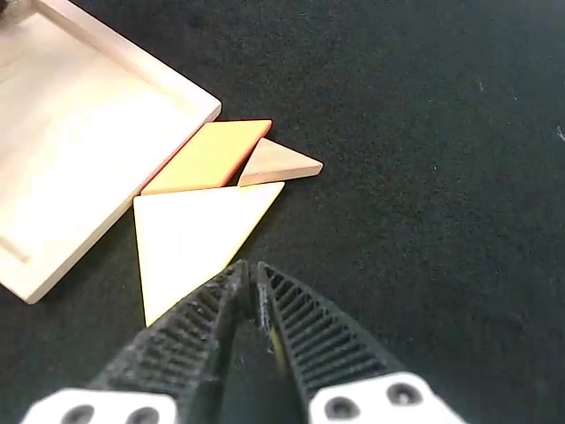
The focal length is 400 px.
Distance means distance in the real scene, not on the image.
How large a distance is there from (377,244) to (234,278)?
0.098 meters

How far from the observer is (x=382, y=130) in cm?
22.8

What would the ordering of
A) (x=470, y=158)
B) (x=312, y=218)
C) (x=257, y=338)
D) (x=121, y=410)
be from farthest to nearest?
(x=470, y=158) → (x=312, y=218) → (x=257, y=338) → (x=121, y=410)

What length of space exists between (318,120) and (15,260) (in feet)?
0.503

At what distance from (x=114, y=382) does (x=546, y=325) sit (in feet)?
0.702

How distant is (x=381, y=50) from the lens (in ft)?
0.828

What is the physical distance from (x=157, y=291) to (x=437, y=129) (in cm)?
18.2

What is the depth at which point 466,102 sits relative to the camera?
0.255 meters

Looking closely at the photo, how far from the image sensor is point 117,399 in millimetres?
76

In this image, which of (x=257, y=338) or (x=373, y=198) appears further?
(x=373, y=198)

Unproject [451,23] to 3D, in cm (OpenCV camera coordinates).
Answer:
(12.2, -12.8, 28.2)

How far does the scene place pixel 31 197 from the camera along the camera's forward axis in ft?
0.536

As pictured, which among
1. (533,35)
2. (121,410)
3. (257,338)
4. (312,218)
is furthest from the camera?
(533,35)

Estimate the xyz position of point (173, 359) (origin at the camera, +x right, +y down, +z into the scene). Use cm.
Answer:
(-2.3, 3.4, 9.0)

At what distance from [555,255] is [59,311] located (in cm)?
25.1

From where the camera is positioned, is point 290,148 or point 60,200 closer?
point 60,200

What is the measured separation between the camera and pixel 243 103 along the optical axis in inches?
8.24

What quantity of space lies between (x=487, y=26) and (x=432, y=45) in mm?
61

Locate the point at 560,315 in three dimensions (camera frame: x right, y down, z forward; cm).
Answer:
(15.0, 5.8, 21.2)

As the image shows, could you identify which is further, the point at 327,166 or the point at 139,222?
the point at 327,166

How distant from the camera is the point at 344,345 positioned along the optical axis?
0.305 feet

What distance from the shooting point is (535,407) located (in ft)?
0.617

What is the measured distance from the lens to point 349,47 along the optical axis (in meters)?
0.246
